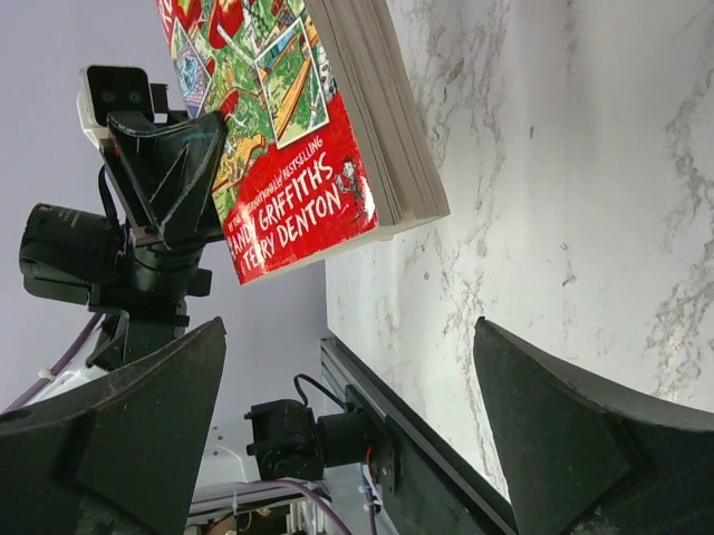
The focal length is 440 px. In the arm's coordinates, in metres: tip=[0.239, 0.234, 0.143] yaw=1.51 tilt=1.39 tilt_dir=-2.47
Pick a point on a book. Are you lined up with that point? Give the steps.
Book: at (328, 172)
Going straight down, the gripper lands at: (645, 311)
Gap right in the image ≈ -0.017 m
Gap up in the image ≈ 0.056 m
Image right, in the arm's axes = (cos(yaw), sin(yaw)) = (cos(1.51), sin(1.51)) = (0.061, 0.998)
Image up, in the arm's axes = (-sin(yaw), cos(yaw)) = (-0.998, 0.061)
Move = gap right × image right + gap up × image up = -0.017 × (0.061, 0.998) + 0.056 × (-0.998, 0.061) = (-0.057, -0.014) m
Target = tip + move = (0.239, 0.234) + (-0.057, -0.014) = (0.182, 0.220) m
Length of the move = √((-0.057)² + (-0.014)²) = 0.059 m
Lined up (within 0.02 m)? 0.059 ≥ 0.02, so no
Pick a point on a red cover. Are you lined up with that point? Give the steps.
Red cover: at (291, 188)
Going straight down, the gripper lands at: (645, 311)
Gap right in the image ≈ -0.042 m
Gap up in the image ≈ 0.053 m
Image right, in the arm's axes = (cos(yaw), sin(yaw)) = (cos(1.51), sin(1.51)) = (0.061, 0.998)
Image up, in the arm's axes = (-sin(yaw), cos(yaw)) = (-0.998, 0.061)
Move = gap right × image right + gap up × image up = -0.042 × (0.061, 0.998) + 0.053 × (-0.998, 0.061) = (-0.055, -0.039) m
Target = tip + move = (0.239, 0.234) + (-0.055, -0.039) = (0.184, 0.195) m
Length of the move = √((-0.055)² + (-0.039)²) = 0.067 m
Lined up (within 0.02 m)? 0.067 ≥ 0.02, so no
